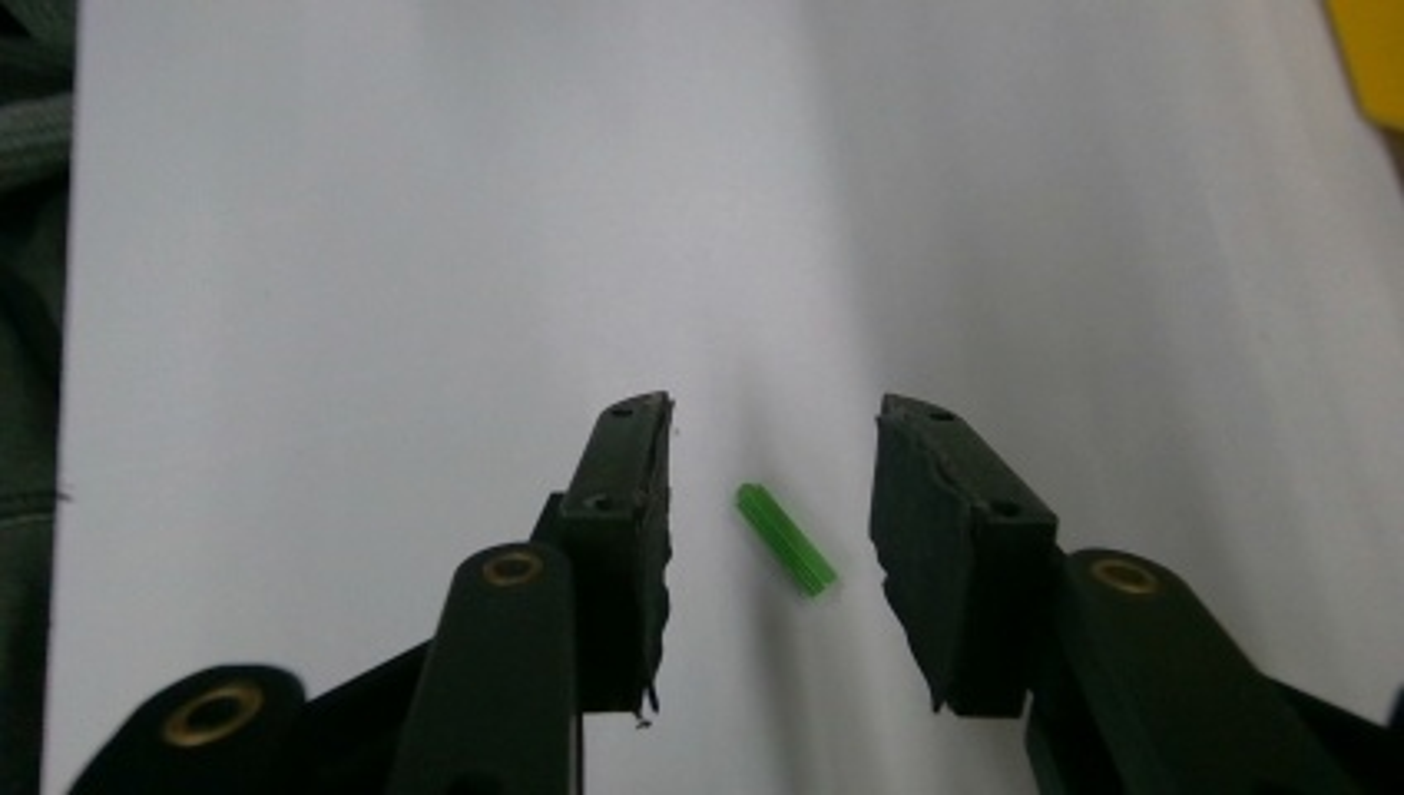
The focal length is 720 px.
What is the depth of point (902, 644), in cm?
14.2
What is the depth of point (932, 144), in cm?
16.8
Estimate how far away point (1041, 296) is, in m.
0.158
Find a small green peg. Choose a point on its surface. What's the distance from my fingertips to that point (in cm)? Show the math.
Where the fingertips would meet: at (758, 439), depth ≈ 11.2 cm
Small green peg: at (786, 538), depth ≈ 14.3 cm
Forward = object depth - fingertip depth = 14.3 - 11.2 = 3.1 cm
Right of the fingertips ≈ 0.8 cm
Down from the fingertips ≈ 2.1 cm
Total distance = √(forward² + right² + down²) = √(3.1² + 0.8² + 2.1²) = 3.8 cm
